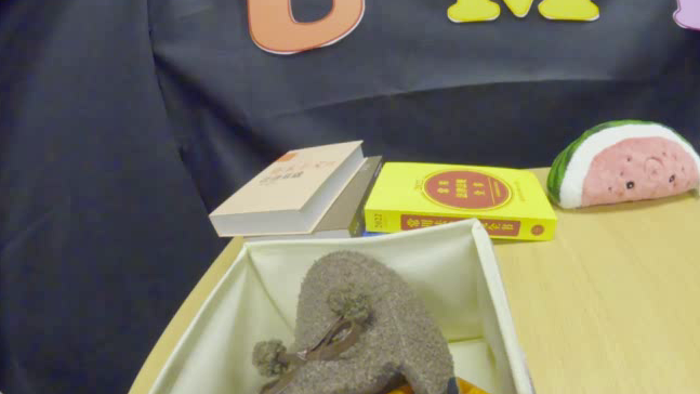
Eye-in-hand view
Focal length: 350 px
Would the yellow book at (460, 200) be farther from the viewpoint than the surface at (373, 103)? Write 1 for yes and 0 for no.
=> 0
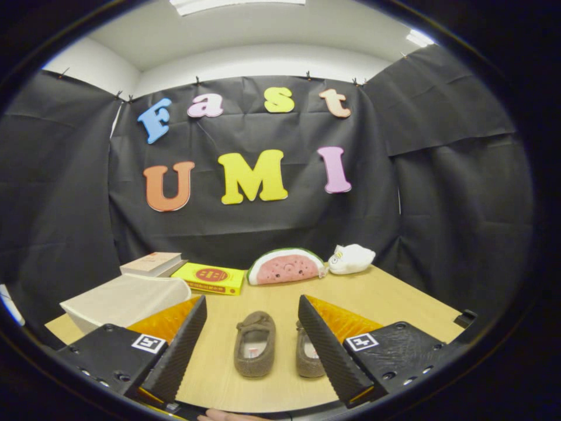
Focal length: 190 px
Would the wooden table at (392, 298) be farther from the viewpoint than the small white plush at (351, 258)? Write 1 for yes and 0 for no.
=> 0
